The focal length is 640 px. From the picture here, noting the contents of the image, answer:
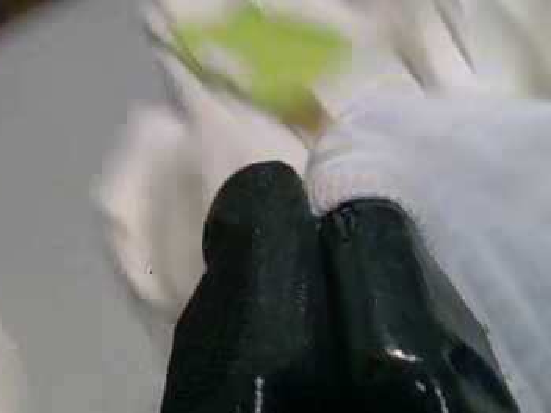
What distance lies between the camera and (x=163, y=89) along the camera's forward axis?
0.455 metres

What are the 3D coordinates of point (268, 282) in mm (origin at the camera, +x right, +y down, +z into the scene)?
(-1, 8, 66)

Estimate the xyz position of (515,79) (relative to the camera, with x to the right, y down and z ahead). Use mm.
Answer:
(84, -45, 221)

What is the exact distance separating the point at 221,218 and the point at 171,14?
1.532ft

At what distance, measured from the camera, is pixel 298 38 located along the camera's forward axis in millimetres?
402

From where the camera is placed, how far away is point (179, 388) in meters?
0.062

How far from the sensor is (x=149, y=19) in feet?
1.786

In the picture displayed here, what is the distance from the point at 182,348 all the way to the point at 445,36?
8.30 inches

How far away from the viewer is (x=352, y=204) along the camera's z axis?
0.079 metres

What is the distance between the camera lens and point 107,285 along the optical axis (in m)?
0.329

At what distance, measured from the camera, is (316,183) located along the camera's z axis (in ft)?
0.321

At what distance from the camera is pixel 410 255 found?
0.232 ft

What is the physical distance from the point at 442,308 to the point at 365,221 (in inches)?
0.55

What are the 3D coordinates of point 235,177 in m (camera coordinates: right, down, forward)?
(-0.006, -0.004, 0.090)

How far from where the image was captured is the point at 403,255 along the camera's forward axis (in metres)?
0.070
